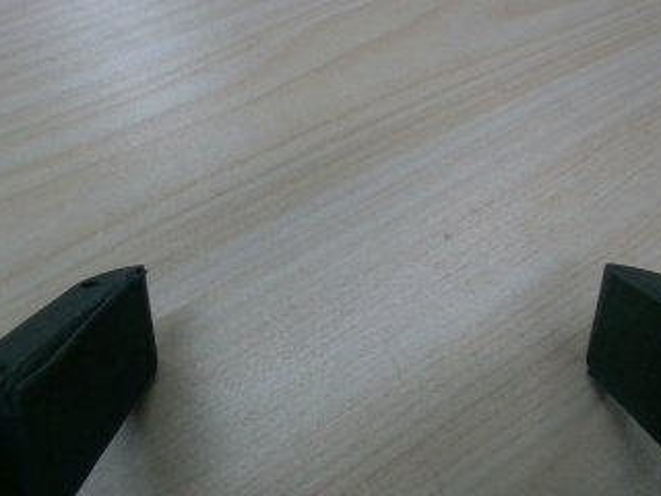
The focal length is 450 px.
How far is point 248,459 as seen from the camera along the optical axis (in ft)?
0.30

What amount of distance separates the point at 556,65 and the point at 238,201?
0.362 ft

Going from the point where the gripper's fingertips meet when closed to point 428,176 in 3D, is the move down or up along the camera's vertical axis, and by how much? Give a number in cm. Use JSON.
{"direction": "up", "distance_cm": 2.7}

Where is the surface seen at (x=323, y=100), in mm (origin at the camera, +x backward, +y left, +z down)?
(-135, 2, -44)

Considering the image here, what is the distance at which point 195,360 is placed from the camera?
0.10m

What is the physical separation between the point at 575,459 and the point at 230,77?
13.5cm

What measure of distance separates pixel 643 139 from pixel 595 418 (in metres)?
0.08

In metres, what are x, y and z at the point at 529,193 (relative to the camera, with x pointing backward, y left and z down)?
(-0.121, -0.054, -0.015)

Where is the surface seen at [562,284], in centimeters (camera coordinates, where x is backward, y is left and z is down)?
(-10.9, -5.7, 0.9)

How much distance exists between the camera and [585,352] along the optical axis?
0.10 m

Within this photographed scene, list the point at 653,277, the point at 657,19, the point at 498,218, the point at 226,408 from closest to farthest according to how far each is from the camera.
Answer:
the point at 653,277 → the point at 226,408 → the point at 498,218 → the point at 657,19

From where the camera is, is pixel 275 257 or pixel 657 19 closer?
pixel 275 257

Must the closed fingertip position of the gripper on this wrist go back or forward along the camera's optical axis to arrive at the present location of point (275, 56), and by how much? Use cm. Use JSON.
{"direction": "forward", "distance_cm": 3.0}

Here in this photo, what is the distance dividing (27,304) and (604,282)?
0.12 metres

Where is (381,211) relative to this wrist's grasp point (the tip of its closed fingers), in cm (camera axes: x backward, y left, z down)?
(-0.4, -0.3, -1.7)

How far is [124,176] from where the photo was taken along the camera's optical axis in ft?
0.40

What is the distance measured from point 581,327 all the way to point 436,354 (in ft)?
0.12

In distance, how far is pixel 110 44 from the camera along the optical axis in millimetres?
145

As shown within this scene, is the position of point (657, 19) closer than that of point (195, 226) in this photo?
No

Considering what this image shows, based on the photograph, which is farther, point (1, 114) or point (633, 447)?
point (1, 114)

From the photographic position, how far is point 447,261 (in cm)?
11.1

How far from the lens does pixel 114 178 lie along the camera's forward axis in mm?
121

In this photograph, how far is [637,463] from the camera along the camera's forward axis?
0.09 m

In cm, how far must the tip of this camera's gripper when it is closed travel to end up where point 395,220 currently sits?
1.6

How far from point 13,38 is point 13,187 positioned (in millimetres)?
61

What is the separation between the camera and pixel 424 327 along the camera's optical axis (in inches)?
4.08

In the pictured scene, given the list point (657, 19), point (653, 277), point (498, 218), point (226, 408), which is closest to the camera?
point (653, 277)
